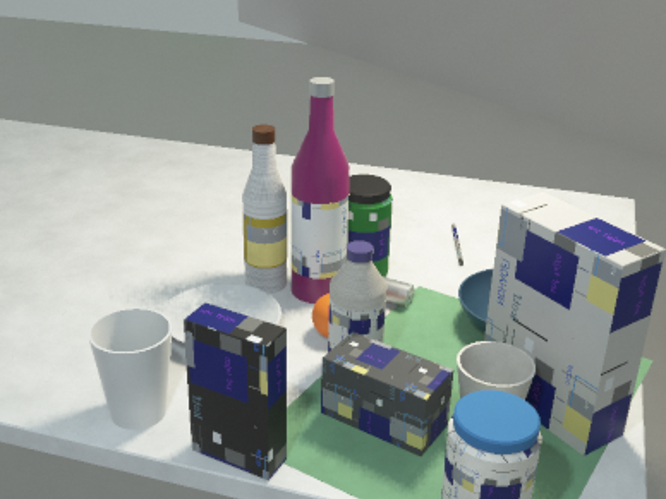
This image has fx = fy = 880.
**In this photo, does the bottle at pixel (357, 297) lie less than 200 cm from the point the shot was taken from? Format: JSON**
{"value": true}

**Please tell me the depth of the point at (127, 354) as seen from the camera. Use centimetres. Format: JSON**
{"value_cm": 89.0}

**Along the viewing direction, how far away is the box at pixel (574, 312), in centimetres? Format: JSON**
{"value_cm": 89.5}

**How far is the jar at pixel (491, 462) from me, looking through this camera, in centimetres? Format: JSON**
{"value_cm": 78.9}

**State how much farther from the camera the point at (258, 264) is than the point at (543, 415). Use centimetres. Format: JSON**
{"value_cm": 21.9}

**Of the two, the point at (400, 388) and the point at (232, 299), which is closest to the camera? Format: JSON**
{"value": "point at (400, 388)"}

